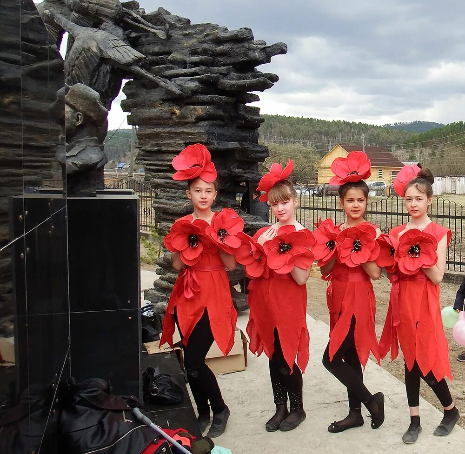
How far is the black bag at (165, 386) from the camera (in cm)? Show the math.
Edges: (143, 391), (183, 391)
Actual size ≈ 26.8 cm
Size in pixels = 183 - 143 = 40 px
Focal length ≈ 490 px
Distance from the camera = focal length · actual size / size in pixels = 490 · 26.8 / 40 = 328.3 cm
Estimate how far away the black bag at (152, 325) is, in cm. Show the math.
Edges: (150, 303), (151, 342)
Actual size ≈ 34.8 cm
Size in pixels = √((151 - 150)² + (342 - 303)²) = 39 px
Distance from the camera = focal length · actual size / size in pixels = 490 · 34.8 / 39 = 437.2 cm
